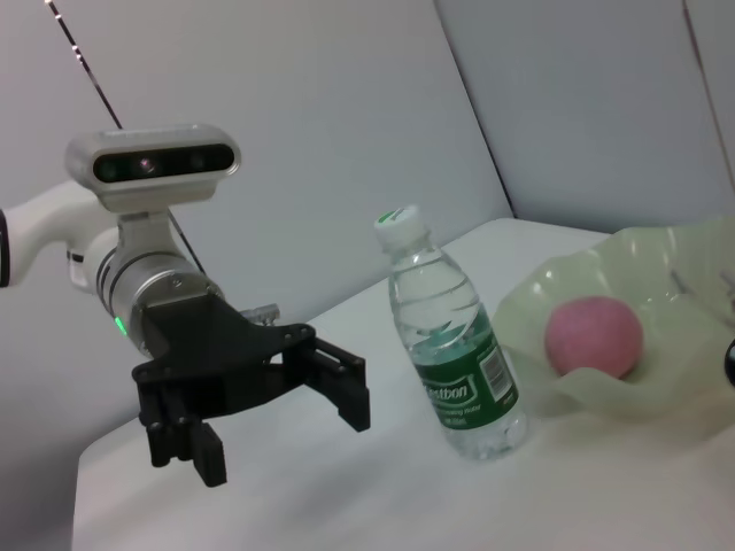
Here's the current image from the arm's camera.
Edge to edge, how wide is the bottle @ x=454, y=343 (millimetres)? No need to be exact. Don't use digits.
fifty-eight millimetres

What is the maximum extent of the bottle @ x=454, y=343 (millimetres)? No need to be exact. Don't use digits.
one hundred eighty-three millimetres

Checking: how far is the peach @ x=592, y=338 from my camera right now (millimetres)? No need to be exact. Don't use digits.
four hundred seventy millimetres

